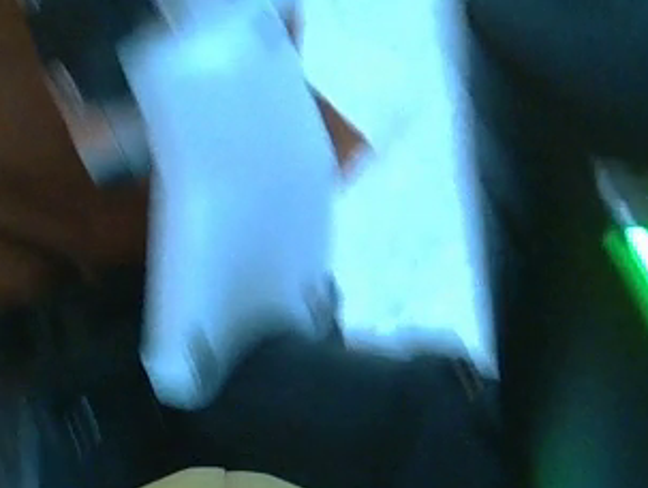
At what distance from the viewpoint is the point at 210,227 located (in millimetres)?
132

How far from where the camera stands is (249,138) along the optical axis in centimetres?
13.7

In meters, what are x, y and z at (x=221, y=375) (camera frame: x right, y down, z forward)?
(-0.017, 0.021, 0.134)

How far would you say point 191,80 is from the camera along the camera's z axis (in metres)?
0.13

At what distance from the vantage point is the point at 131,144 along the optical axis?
136 millimetres

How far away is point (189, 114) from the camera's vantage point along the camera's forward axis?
12.7 centimetres

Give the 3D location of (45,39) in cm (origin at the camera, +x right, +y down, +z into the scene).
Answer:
(-4.6, -3.4, 13.5)

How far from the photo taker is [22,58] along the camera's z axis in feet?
0.59

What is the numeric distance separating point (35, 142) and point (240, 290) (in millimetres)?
78

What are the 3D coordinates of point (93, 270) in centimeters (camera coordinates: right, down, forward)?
(-5.8, 0.7, 20.7)

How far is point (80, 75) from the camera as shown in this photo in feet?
0.44

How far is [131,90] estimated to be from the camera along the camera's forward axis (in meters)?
0.13

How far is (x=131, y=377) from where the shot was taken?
0.437ft
